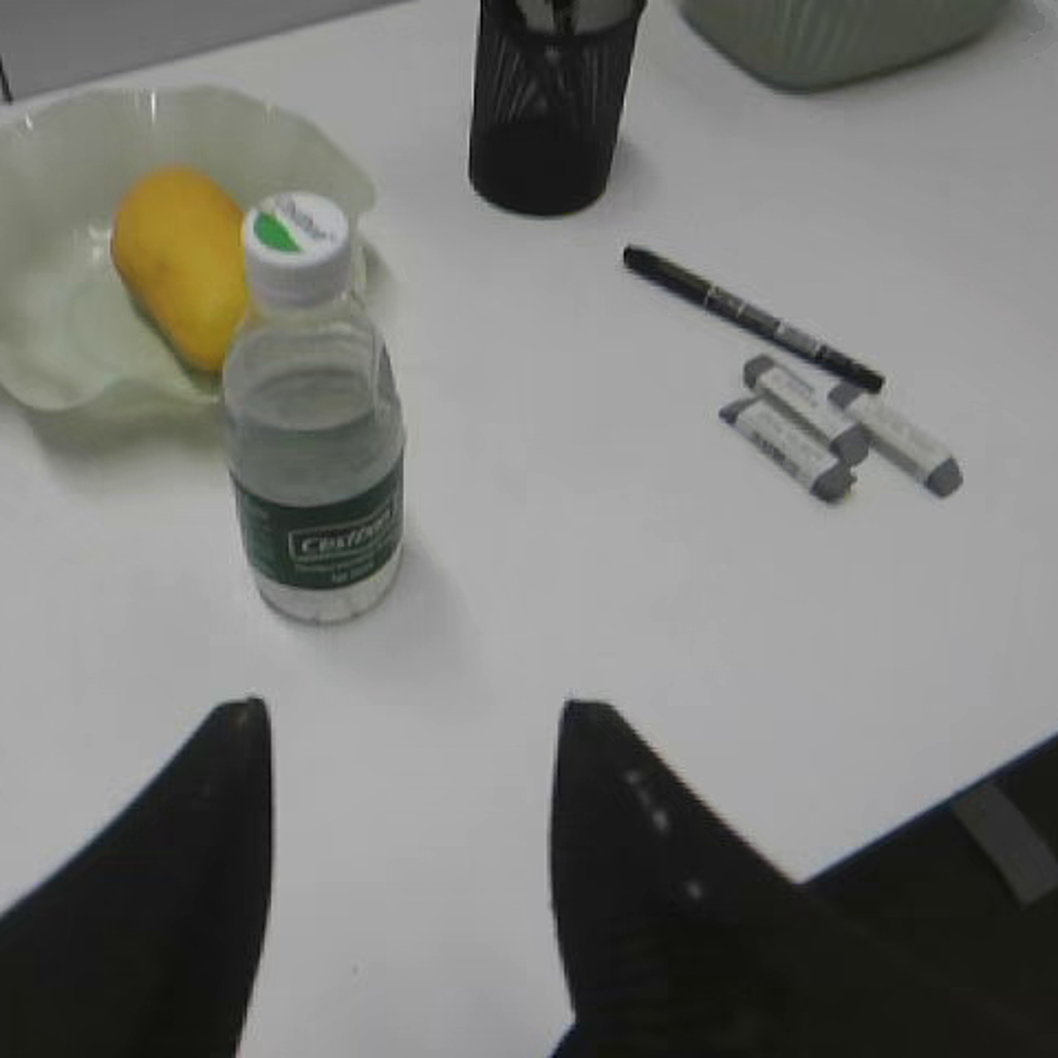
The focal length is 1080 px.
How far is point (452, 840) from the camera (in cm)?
36.8
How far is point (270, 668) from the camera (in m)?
0.41
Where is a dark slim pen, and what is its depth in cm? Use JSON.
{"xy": [653, 265], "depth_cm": 54.1}
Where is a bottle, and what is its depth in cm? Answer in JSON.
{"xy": [314, 428], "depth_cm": 33.7}
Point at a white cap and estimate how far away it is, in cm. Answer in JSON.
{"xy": [294, 230], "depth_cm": 30.3}
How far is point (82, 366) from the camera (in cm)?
50.2
